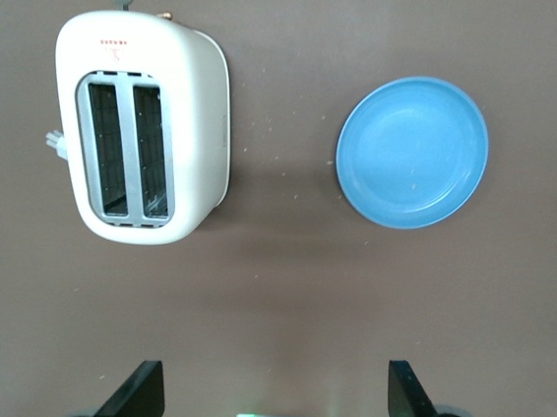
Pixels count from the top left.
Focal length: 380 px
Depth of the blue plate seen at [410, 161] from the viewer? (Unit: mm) I'd say 520mm.
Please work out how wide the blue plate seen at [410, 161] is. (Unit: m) 0.197m, roughly.
